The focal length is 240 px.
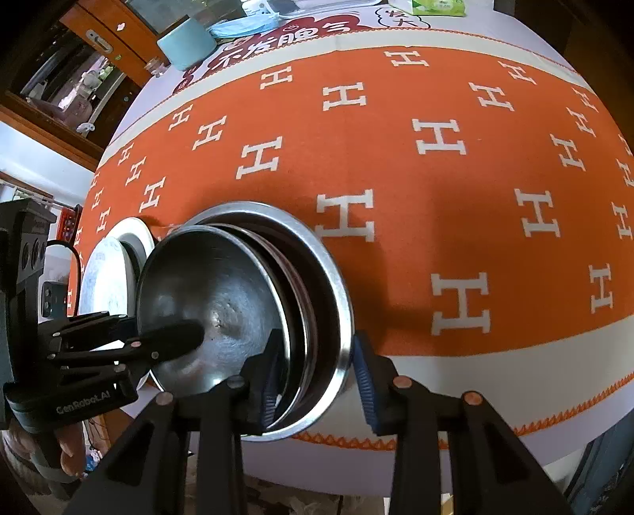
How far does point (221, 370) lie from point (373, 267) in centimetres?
12.6

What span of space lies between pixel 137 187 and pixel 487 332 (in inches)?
18.06

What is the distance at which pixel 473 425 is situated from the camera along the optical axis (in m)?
0.05

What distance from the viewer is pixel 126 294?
0.602 feet

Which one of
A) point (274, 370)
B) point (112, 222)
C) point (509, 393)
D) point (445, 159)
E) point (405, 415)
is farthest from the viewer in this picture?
point (112, 222)

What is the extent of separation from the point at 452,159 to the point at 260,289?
0.601 ft

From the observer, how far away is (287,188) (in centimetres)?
20.1

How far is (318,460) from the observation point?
151 mm

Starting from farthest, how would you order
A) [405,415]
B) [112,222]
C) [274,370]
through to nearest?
1. [112,222]
2. [274,370]
3. [405,415]

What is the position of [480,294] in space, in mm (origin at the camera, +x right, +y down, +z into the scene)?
(116, 16, 144)

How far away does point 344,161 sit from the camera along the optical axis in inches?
7.53

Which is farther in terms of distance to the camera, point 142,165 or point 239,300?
point 142,165

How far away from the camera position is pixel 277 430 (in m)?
0.11

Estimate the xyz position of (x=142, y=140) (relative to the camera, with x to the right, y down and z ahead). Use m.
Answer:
(-0.335, -0.250, 0.318)

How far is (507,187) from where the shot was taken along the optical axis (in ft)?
0.49

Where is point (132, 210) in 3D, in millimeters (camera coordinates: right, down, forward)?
(-274, -91, 271)

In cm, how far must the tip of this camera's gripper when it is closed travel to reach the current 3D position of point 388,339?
5.5

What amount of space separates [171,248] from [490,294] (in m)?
0.22

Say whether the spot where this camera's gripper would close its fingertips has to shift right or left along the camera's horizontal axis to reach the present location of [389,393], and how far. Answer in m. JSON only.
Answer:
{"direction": "right", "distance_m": 0.023}

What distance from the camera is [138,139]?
0.33m

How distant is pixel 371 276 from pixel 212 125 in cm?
27.7

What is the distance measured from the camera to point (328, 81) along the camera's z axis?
218 millimetres

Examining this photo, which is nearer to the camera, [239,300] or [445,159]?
[239,300]

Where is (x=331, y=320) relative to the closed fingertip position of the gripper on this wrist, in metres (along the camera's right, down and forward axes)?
(0.006, -0.011, -0.005)

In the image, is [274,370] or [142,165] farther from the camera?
[142,165]

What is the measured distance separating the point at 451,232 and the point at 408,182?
0.173 ft

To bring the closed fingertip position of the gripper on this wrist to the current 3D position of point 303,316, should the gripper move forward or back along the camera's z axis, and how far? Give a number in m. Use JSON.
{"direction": "back", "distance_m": 0.019}
